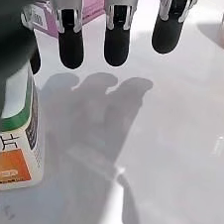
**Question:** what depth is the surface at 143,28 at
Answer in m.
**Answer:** 0.203 m

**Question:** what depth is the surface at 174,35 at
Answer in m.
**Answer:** 0.117 m

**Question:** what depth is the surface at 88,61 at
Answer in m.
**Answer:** 0.185 m

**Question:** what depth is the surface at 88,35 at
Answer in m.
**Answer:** 0.204 m

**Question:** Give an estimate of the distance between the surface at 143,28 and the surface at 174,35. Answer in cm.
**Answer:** 9.0 cm

